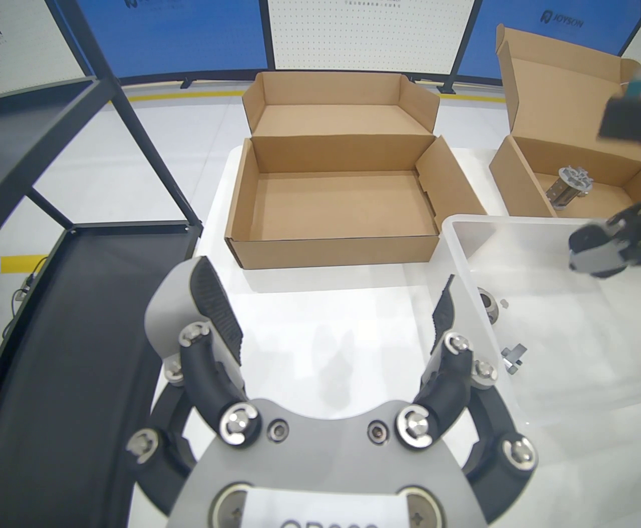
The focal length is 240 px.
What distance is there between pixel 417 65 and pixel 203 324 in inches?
86.59

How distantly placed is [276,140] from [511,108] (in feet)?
1.374

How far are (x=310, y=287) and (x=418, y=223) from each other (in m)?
0.202

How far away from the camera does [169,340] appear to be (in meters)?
0.087

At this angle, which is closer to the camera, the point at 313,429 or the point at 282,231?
the point at 313,429

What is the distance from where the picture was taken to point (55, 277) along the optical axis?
483 millimetres

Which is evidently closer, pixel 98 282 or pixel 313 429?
pixel 313 429

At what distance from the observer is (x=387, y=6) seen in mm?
1314

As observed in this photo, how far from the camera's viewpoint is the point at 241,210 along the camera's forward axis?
12.18 inches

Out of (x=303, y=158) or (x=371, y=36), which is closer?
(x=303, y=158)

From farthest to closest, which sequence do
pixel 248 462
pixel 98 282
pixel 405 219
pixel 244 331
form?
pixel 98 282
pixel 405 219
pixel 244 331
pixel 248 462

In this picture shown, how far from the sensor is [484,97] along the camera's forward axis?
5.691ft

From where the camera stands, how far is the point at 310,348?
0.274 meters

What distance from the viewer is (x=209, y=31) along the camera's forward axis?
54.16 inches

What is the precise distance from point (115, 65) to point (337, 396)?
2358 mm

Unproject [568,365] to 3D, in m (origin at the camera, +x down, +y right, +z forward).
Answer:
(0.121, 0.304, 0.264)

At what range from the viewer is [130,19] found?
127.2 cm

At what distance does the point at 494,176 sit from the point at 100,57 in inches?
25.59

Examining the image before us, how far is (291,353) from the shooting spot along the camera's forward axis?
0.888ft

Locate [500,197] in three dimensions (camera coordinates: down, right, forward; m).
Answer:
(-0.118, 0.320, 0.404)

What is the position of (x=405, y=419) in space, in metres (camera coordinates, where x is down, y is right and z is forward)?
(0.040, 0.023, 0.061)

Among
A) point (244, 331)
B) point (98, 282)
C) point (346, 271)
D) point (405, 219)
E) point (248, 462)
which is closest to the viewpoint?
point (248, 462)

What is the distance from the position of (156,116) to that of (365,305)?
6.377 ft
